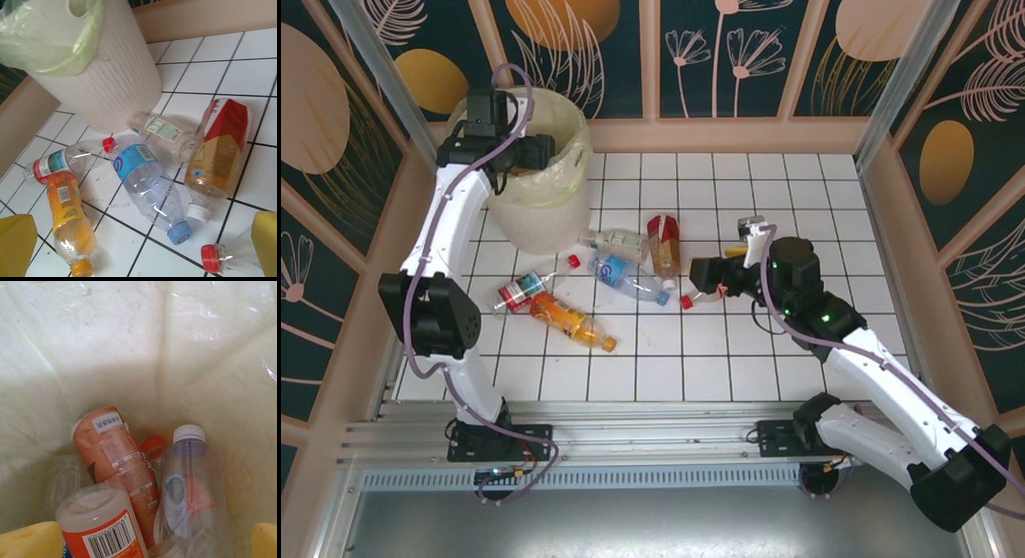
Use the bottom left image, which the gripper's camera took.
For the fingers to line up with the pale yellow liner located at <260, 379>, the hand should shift six centimetres to the right.
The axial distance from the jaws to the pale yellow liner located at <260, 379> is eight centimetres.
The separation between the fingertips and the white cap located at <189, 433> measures fifteen centimetres.
